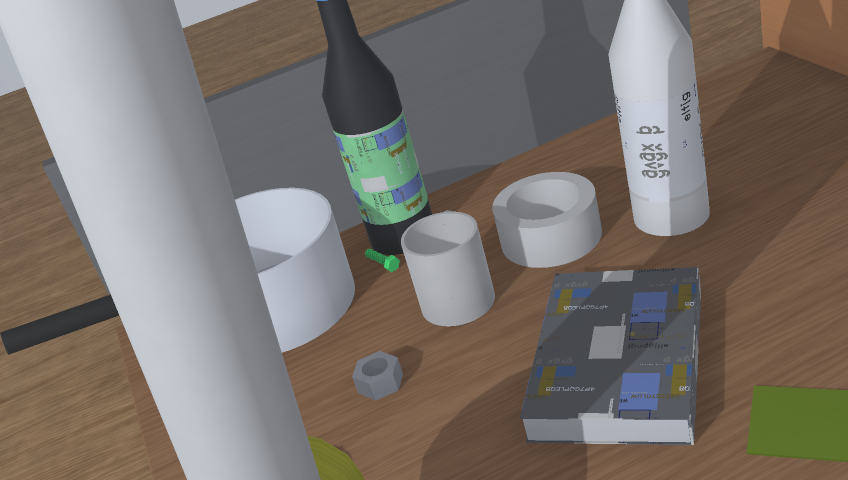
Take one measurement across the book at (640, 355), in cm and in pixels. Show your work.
Physical size ~ 13.3 cm
Opposite edges: (535, 354), (697, 356)
Size in the image = sqrt((697 - 535)**2 + (356 - 354)**2) = 162 px
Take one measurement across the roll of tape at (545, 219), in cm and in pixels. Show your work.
Physical size ~ 10.1 cm
Opposite edges: (497, 229), (597, 209)
Size in the image = sqrt((597 - 497)**2 + (229 - 209)**2) = 102 px
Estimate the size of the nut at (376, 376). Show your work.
Physical size ~ 4.4 cm
Opposite edges: (355, 385), (400, 366)
Size in the image = sqrt((400 - 355)**2 + (385 - 366)**2) = 49 px
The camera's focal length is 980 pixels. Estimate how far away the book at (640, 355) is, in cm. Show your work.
Distance from the camera = focal length * physical size / size in the image = 980 * 13.3 / 162 = 80.5 cm
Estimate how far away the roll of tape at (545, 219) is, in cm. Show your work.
Distance from the camera = focal length * physical size / size in the image = 980 * 10.1 / 102 = 97.0 cm
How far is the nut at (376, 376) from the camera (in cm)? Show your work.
Distance from the camera = focal length * physical size / size in the image = 980 * 4.4 / 49 = 88.0 cm
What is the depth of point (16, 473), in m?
2.372
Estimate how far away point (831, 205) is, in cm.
95.1
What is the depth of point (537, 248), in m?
0.970
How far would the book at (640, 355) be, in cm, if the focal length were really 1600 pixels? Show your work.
Distance from the camera = focal length * physical size / size in the image = 1600 * 13.3 / 162 = 131.4 cm
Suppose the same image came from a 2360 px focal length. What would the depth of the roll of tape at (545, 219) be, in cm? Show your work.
Distance from the camera = focal length * physical size / size in the image = 2360 * 10.1 / 102 = 233.7 cm
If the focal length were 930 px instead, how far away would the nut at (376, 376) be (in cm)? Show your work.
Distance from the camera = focal length * physical size / size in the image = 930 * 4.4 / 49 = 83.5 cm
